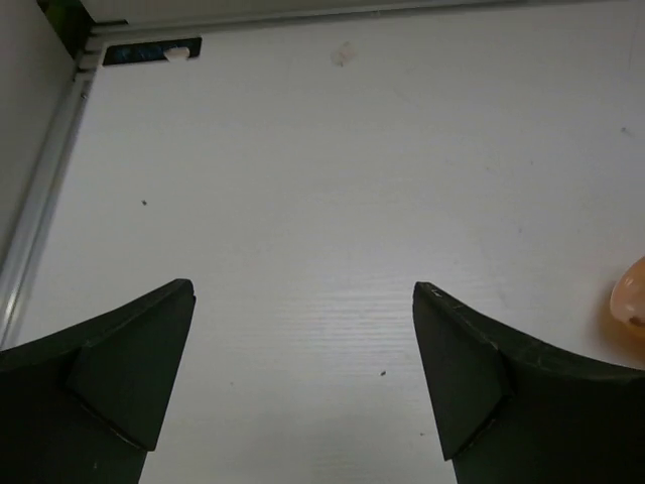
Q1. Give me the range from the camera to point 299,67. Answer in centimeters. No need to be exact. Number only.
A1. 41

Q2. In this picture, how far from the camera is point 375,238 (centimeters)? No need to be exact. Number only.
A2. 32

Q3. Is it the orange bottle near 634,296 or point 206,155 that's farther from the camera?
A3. point 206,155

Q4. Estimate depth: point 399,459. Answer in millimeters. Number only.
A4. 256

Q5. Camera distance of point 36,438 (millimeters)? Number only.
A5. 69

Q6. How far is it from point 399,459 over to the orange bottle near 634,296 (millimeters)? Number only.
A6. 187

